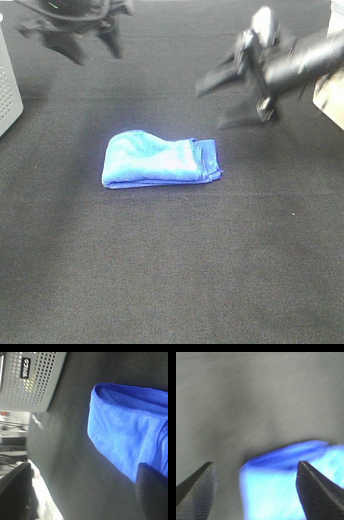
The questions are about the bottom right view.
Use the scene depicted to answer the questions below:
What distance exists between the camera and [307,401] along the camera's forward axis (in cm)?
33.1

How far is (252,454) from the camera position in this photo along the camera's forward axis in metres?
0.310

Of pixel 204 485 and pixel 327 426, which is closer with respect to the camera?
pixel 204 485

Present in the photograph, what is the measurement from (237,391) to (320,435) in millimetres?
179

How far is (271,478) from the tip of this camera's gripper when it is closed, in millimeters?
170

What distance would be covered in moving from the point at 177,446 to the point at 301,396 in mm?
237

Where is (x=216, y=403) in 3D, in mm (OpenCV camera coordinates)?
(-76, -55, 295)

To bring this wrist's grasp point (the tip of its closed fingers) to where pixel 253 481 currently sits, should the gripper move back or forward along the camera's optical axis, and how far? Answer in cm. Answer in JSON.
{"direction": "forward", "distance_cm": 15.9}

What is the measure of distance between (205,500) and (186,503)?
2.7cm

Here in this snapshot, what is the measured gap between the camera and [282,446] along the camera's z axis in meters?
0.322

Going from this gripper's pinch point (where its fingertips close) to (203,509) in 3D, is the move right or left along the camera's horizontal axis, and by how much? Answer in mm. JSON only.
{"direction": "left", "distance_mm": 28}

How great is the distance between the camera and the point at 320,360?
33.6 centimetres

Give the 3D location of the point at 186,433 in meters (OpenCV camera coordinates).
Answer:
(-0.123, -0.005, 0.286)

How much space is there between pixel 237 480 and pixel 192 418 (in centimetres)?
13.3

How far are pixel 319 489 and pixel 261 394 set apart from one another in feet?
0.812

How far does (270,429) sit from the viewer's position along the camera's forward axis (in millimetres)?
316

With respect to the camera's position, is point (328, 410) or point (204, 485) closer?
point (204, 485)

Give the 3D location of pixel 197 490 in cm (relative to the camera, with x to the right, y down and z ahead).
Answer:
(-3.1, 2.7, 8.6)

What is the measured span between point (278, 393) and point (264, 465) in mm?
134

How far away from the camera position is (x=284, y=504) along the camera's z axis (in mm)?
290

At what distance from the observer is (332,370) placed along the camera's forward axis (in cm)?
34.1

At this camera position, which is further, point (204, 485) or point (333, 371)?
point (333, 371)

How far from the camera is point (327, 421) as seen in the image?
1.116 ft

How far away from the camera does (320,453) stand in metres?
0.324

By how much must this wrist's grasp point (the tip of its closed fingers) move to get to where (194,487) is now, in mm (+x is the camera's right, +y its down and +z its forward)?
(-29, -2, -38)
